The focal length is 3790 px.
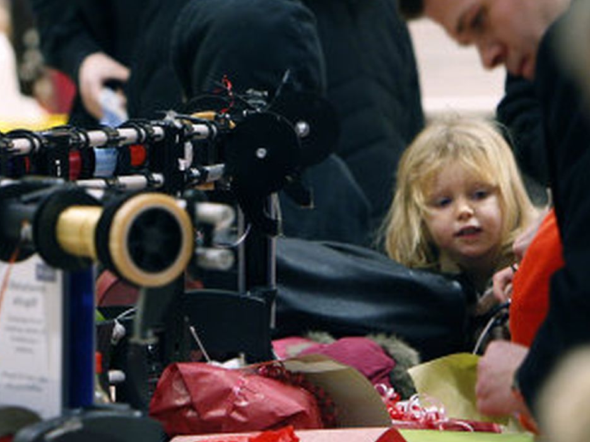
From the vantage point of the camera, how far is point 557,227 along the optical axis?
4.44m

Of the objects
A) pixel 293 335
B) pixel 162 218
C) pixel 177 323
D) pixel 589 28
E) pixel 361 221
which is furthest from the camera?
pixel 361 221

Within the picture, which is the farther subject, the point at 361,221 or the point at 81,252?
the point at 361,221

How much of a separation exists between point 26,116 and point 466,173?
6.98 meters

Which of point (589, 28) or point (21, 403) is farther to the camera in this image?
point (21, 403)

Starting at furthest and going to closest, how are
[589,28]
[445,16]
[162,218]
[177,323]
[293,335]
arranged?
[293,335] > [177,323] > [445,16] > [162,218] > [589,28]

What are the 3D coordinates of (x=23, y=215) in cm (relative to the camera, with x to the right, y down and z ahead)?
(-27, -1, 371)

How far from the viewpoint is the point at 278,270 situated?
716 centimetres

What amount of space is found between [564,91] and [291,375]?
205 cm

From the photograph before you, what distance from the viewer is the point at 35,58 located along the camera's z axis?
51.7 ft

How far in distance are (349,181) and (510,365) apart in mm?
4074

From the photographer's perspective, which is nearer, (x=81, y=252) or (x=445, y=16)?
(x=81, y=252)

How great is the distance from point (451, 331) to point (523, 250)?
2.22 metres

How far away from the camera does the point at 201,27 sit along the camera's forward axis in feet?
26.5

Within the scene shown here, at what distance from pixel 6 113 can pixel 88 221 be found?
1063 cm

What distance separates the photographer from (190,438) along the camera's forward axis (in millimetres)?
5455

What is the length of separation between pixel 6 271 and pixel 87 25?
20.7 ft

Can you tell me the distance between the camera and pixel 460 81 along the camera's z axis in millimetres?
14411

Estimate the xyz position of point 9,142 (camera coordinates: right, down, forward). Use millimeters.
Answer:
(-375, -104, 4987)

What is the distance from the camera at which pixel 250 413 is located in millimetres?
5748

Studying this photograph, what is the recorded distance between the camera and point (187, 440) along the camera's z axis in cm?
544

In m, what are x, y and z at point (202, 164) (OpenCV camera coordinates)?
(-0.14, -0.09, 5.87)

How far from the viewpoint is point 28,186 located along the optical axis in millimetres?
3812
